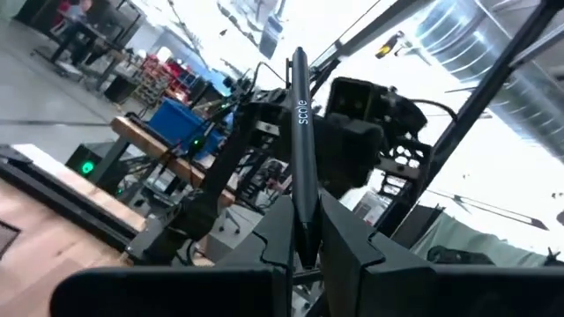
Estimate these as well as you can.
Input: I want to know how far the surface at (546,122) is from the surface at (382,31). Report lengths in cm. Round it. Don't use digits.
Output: One hundred fifty-two centimetres.
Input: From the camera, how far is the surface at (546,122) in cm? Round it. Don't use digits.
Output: Two hundred twenty-two centimetres.
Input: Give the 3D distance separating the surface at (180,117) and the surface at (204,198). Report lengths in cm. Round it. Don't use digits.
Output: One hundred forty-four centimetres.
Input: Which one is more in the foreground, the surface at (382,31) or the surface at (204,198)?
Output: The surface at (204,198).
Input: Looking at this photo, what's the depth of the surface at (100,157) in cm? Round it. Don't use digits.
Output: One hundred eighty-seven centimetres.
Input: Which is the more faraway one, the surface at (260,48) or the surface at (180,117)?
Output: The surface at (260,48).
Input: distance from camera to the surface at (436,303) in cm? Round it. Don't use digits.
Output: Four centimetres.
